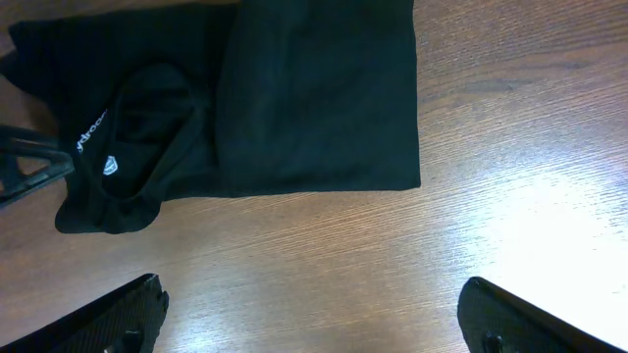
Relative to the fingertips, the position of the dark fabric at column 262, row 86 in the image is higher.
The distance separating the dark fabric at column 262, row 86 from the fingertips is 0.18 meters.
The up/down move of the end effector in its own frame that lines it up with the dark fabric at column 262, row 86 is 0.03 meters up.
